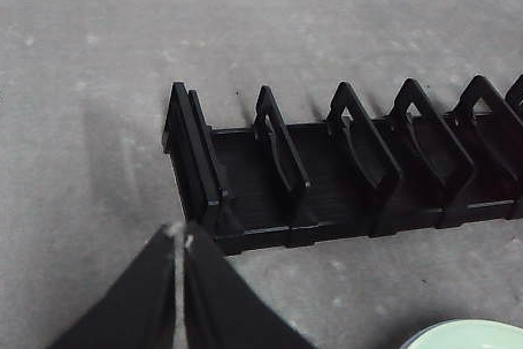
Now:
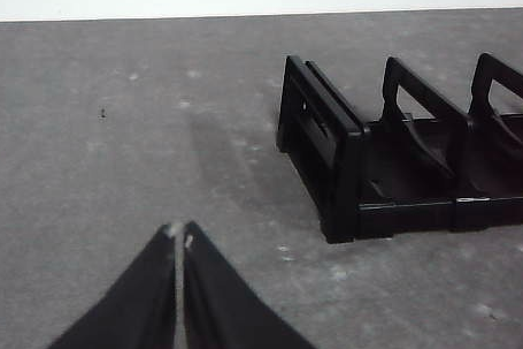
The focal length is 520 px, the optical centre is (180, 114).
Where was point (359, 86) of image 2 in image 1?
[245, 63]
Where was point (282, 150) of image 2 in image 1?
[165, 151]
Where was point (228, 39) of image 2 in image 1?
out of view
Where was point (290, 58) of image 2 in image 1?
[176, 83]
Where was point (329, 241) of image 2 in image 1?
hidden
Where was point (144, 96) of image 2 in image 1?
[40, 71]
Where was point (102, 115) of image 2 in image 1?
out of view
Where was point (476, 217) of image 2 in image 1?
[306, 237]
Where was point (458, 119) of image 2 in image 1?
[300, 177]
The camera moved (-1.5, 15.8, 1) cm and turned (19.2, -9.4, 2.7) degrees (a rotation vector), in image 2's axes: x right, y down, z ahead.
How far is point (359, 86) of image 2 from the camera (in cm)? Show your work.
Same point in image 1: (245, 63)
Lens distortion: small
Without the rotation = (245, 63) rotated by (-19.2, 9.4, -2.7) degrees = (339, 236)
Parallax in y = 236 - 86 = 150 px
Pixels from centre = 236 - 114 = 122 px
Depth = (focal length × move down - pixels from centre × move ahead) / parallax = (520 × 15.8 - 122 × 1) / 150 = (8216 - 122) / 150 = 8094 / 150 = 54.0 cm
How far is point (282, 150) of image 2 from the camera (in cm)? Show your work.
Same point in image 1: (165, 151)
Lens distortion: small
Without the rotation = (165, 151) rotated by (-19.2, 9.4, -2.7) degrees = (260, 338)
Parallax in y = 338 - 150 = 188 px
Pixels from centre = 338 - 114 = 224 px
Depth = (focal length × move down - pixels from centre × move ahead) / parallax = (520 × 15.8 - 224 × 1) / 188 = (8216 - 224) / 188 = 7992 / 188 = 42.5 cm
